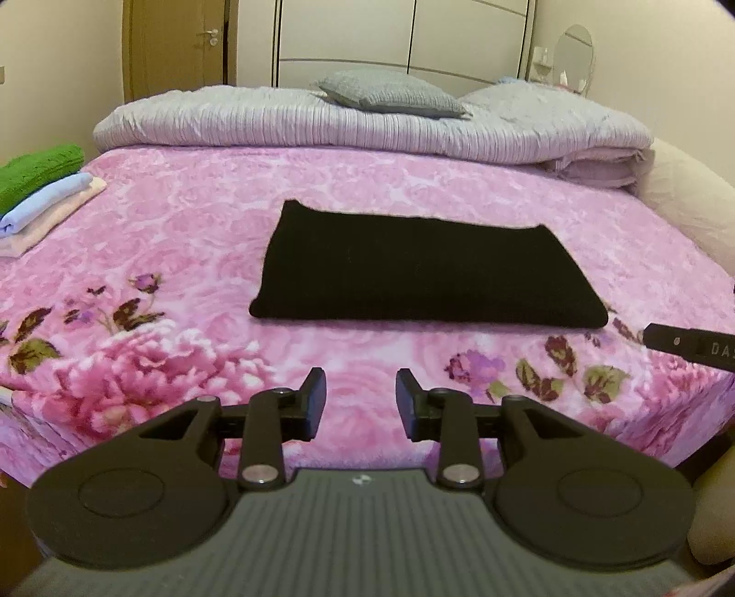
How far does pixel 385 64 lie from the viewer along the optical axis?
184.4 cm

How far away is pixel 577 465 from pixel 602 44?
214.1cm

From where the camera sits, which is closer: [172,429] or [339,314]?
[172,429]

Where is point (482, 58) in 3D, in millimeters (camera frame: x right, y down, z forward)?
(822, -1583, 1842)

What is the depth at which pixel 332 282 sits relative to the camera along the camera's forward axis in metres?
0.375

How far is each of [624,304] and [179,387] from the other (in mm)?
583

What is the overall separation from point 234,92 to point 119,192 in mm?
659

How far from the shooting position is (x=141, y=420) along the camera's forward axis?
22.0cm

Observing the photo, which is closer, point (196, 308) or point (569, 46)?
point (196, 308)

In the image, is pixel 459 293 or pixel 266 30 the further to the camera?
pixel 266 30

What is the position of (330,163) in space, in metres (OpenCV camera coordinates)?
(-0.073, -0.304, 0.775)

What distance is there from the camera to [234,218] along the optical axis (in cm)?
52.2

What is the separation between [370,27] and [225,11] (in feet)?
3.016

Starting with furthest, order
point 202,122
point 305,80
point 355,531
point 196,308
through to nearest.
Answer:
point 305,80
point 202,122
point 196,308
point 355,531

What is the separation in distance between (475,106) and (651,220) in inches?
29.06

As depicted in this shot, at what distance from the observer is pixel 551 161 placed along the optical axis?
92.7 cm

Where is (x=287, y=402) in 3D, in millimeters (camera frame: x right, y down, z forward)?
(-22, 33, 98)

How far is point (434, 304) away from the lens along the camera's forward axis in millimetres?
359

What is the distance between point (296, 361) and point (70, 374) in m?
0.227

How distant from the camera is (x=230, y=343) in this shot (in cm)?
30.0

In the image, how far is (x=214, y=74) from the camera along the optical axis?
4.388 feet

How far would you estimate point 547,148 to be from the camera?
0.875m

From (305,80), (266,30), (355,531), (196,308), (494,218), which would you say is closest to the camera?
(355,531)
